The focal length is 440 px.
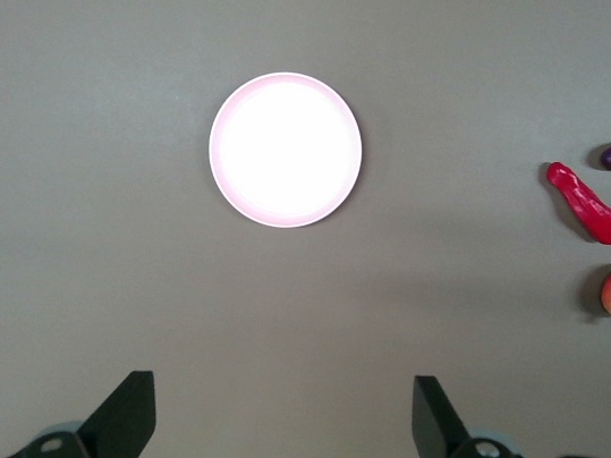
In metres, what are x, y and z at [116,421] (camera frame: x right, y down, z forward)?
(-0.053, 0.054, 0.122)

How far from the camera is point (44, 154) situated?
0.617 meters

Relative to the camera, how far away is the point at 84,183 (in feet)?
2.035

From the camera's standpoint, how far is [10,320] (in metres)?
0.662

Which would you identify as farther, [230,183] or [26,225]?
[26,225]

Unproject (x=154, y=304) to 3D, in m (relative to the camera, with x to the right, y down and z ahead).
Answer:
(-0.221, 0.111, 0.644)

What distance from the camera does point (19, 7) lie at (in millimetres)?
587

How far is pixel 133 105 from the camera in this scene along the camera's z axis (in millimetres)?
598

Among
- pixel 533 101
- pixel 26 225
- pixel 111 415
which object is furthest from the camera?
pixel 26 225

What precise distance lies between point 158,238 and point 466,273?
1.436ft

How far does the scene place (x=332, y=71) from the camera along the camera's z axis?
1.888 feet

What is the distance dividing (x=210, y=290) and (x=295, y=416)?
232 millimetres

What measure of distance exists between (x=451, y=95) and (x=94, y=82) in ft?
1.566

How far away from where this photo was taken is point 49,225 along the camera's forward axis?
0.634 metres

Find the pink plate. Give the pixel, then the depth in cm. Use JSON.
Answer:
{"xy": [287, 151], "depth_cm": 59.0}

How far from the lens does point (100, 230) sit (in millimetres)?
630

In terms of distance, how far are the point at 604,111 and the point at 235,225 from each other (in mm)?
513
